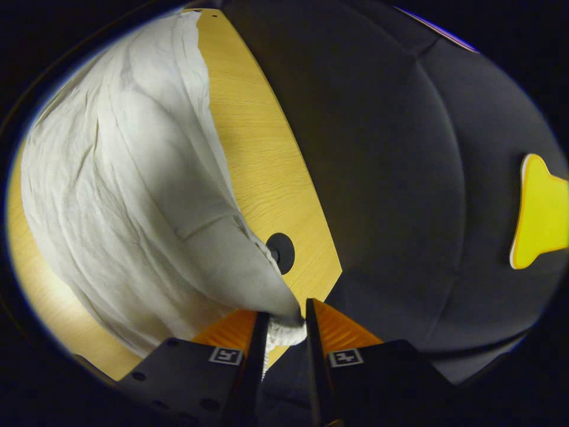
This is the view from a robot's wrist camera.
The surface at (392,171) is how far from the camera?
About 8.7 inches.
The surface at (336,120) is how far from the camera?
About 9.3 inches.
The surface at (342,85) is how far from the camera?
About 7.8 inches.
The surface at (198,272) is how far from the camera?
About 5.3 inches.
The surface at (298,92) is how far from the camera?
About 9.8 inches.
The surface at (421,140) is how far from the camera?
About 6.7 inches.
